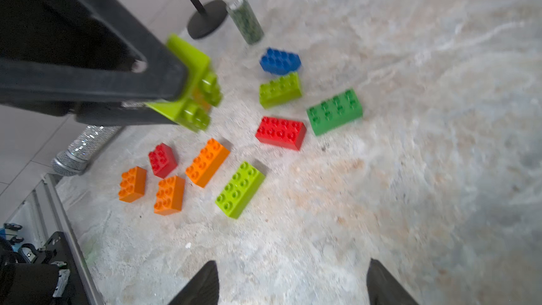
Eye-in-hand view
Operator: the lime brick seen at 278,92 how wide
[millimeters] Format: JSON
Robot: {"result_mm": 38}
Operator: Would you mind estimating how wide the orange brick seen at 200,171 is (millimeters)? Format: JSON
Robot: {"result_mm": 35}
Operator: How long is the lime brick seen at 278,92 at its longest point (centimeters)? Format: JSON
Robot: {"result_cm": 7}
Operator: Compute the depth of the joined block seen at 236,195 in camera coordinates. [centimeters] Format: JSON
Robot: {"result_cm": 27}
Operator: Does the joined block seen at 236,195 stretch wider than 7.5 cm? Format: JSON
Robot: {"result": false}
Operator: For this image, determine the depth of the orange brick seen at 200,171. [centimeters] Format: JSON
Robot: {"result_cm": 32}
